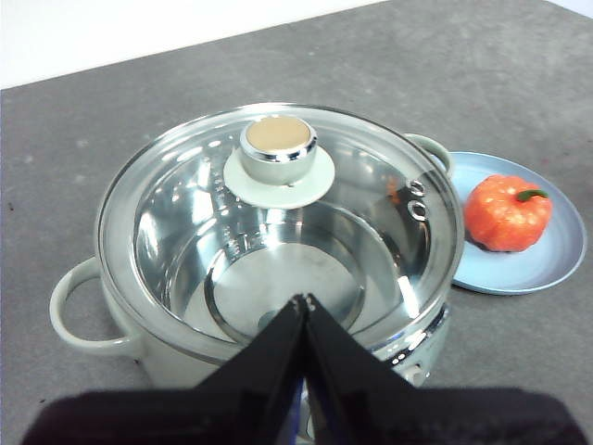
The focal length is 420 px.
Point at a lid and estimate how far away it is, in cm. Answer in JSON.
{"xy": [202, 263], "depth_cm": 37.4}
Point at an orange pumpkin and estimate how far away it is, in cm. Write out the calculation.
Pixel: (507, 212)
Endpoints: (489, 249), (523, 180)
Size in the image = sqrt((523 - 489)^2 + (249 - 180)^2) = 77 px
True size: about 7.7 cm
Distance from the camera = focal length * true size / size in the image = 420 * 7.7 / 77 = 42.0 cm
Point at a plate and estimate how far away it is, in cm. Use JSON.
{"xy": [534, 269], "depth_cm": 41.4}
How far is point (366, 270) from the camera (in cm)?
37.5
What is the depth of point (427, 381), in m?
0.34
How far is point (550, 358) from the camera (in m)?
0.36
